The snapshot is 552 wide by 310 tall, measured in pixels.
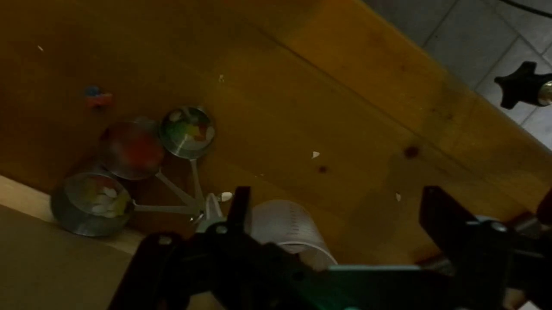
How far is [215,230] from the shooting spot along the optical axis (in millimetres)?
113

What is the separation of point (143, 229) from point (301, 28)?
1.063 ft

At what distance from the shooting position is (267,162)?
40.7 centimetres

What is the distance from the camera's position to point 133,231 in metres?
0.416

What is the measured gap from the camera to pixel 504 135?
42.7 centimetres

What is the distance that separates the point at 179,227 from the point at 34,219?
0.159 meters

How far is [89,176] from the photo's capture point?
0.356 meters

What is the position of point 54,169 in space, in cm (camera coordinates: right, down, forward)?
(-26.9, 1.5, 38.2)

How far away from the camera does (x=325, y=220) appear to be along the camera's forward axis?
17.76 inches

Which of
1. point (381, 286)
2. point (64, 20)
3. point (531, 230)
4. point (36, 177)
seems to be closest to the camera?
point (381, 286)

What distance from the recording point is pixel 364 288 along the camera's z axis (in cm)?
8.5

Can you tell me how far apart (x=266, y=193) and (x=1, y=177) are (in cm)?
31.9

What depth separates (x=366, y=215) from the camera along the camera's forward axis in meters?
0.455

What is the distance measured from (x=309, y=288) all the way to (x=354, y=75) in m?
0.335

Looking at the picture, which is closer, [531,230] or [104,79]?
[104,79]

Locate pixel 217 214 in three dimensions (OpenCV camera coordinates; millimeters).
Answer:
(-71, 68, 373)

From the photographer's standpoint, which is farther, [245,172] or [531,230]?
[531,230]

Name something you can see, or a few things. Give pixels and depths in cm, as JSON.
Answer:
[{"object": "measuring jug", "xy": [283, 221], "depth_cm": 35.7}]
